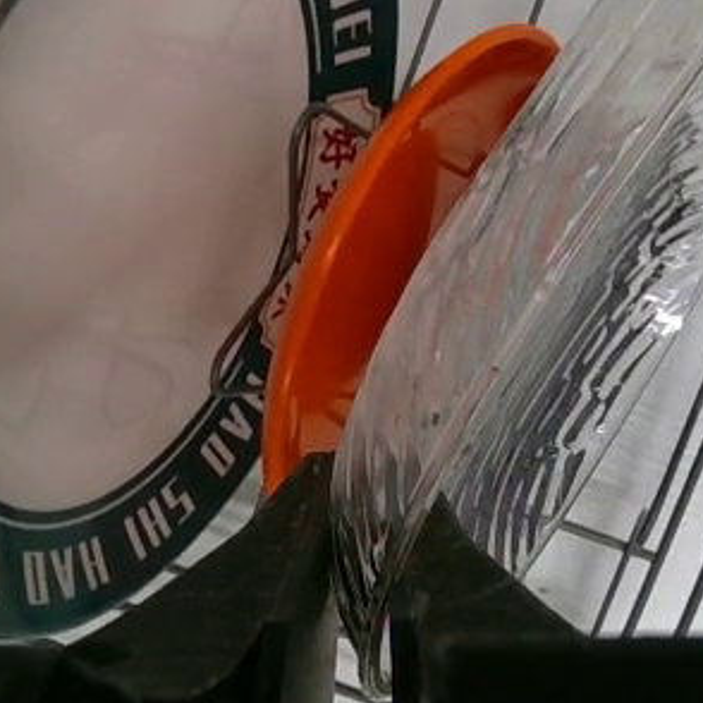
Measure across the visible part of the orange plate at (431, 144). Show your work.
Real span ≈ 10.8 cm
Edge pixels: (263, 449), (501, 26)
Span in the image = √((501 − 263)² + (449 − 26)²) = 485 px
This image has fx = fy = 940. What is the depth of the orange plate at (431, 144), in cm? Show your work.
Distance from the camera = focal length × real span / span in the image = 940 × 10.8 / 485 = 20.9 cm
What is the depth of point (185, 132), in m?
0.22
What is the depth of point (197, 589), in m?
0.09
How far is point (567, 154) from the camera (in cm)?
14.0
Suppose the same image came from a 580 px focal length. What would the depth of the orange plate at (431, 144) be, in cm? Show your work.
Distance from the camera = focal length × real span / span in the image = 580 × 10.8 / 485 = 12.9 cm
